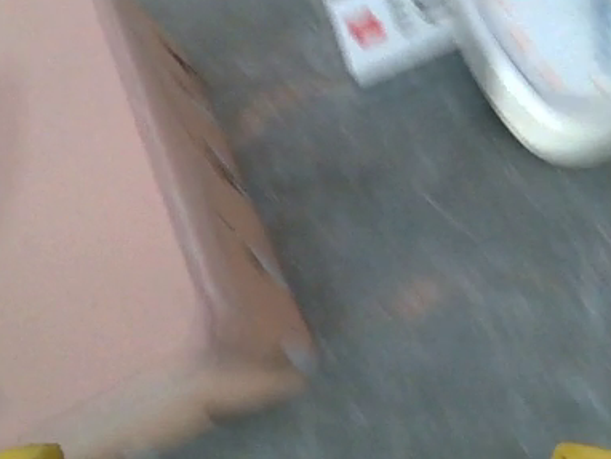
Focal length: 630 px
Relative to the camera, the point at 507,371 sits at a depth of 9 in.
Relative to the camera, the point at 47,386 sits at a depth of 7 in.
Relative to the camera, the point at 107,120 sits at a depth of 8 in.
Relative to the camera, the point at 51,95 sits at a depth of 8 in.
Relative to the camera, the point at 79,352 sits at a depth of 7 in.
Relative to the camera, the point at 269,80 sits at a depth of 11 in.
